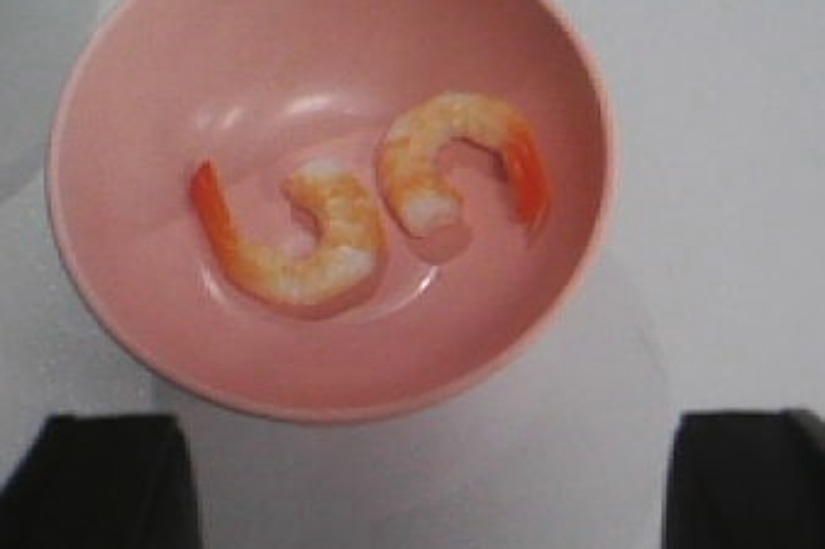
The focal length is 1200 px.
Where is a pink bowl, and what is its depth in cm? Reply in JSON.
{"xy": [289, 37], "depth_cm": 33.0}
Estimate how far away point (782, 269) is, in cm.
33.2
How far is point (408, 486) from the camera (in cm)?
30.8
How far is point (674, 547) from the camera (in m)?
0.113
